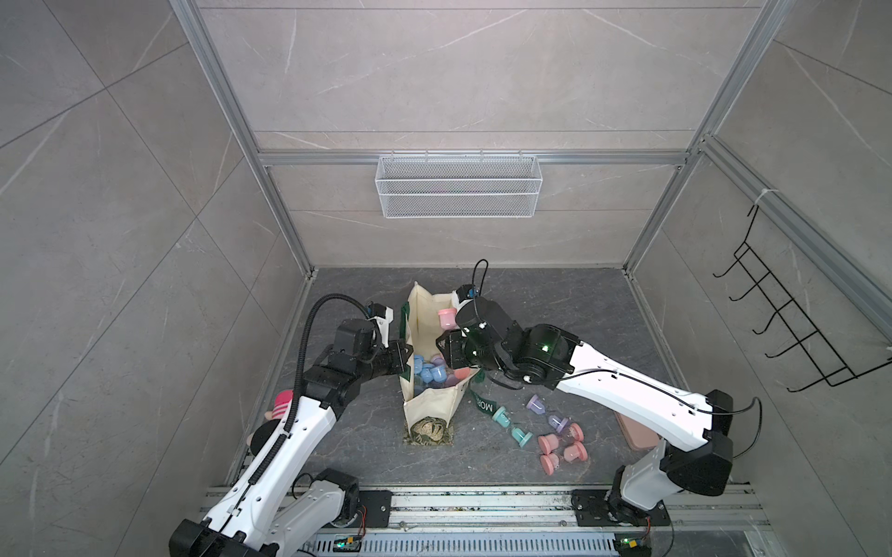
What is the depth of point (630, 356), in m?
1.004
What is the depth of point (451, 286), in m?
1.189
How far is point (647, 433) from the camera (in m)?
0.839
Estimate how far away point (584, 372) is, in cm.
44.8
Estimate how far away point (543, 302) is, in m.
1.135
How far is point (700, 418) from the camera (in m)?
0.418
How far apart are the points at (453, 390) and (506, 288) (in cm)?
55.1
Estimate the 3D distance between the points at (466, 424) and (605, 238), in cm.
77.9
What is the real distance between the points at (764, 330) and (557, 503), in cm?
58.7
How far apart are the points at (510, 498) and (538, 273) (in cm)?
72.7
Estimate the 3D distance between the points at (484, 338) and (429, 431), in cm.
44.7
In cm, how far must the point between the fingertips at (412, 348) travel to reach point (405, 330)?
6.3
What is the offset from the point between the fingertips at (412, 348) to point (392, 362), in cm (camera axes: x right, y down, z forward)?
-2.8, 1.2, -9.9
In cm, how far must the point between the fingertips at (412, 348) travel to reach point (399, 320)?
10.5
